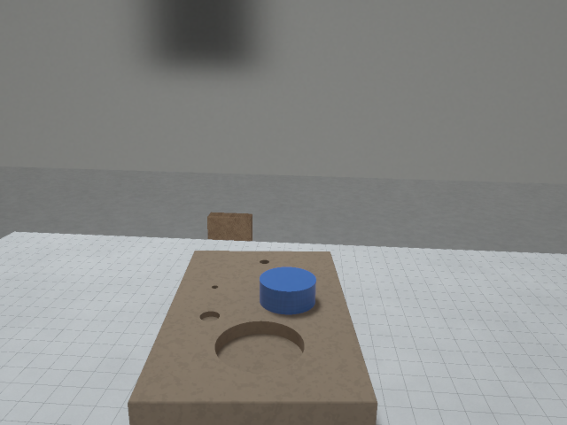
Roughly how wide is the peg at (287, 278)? 37 mm.
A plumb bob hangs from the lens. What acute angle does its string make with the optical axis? 73 degrees.
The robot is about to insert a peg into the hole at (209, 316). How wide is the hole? 12 mm.
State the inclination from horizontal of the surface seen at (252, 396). 0 degrees.
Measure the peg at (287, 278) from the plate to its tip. 16 mm.
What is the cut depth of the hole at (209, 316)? 4 mm.
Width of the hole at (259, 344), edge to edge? 49 mm.
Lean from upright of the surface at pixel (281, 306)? 0 degrees.
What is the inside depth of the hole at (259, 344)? 9 mm.
